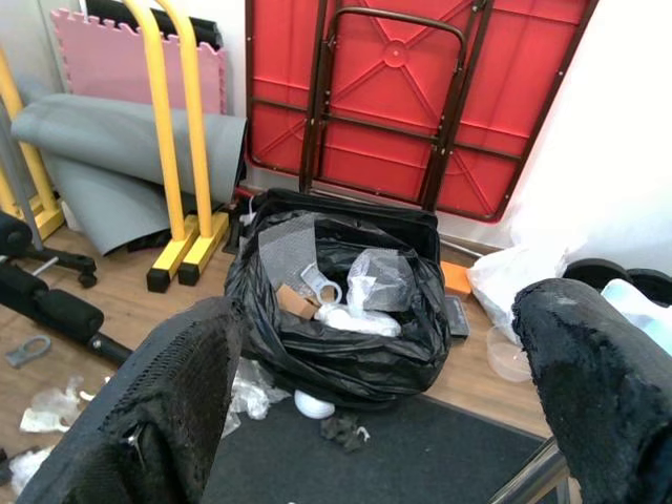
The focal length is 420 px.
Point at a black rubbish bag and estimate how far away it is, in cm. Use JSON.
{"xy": [347, 368], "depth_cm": 86.9}
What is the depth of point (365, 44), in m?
1.072
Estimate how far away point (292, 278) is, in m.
1.008
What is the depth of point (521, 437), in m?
0.937
